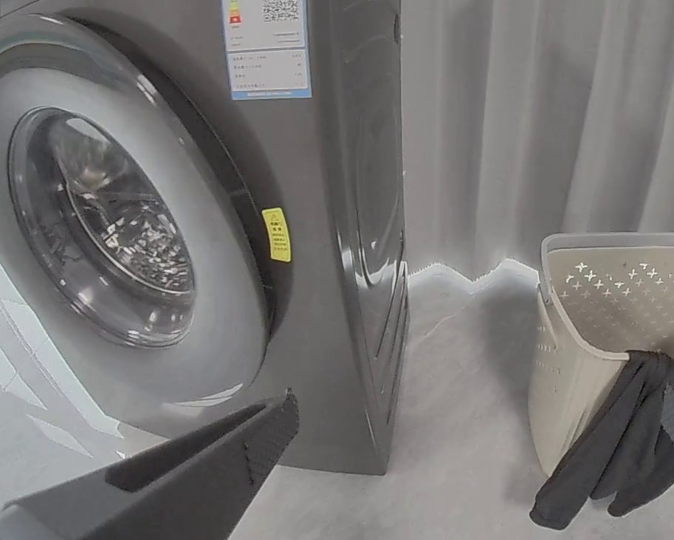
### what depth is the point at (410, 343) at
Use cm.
88.9

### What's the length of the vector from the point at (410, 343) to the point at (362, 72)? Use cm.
65.6

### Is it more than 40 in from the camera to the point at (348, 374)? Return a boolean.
False

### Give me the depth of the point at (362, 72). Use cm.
36.9

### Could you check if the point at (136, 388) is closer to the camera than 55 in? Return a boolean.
True

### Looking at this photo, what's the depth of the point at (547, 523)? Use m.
0.409

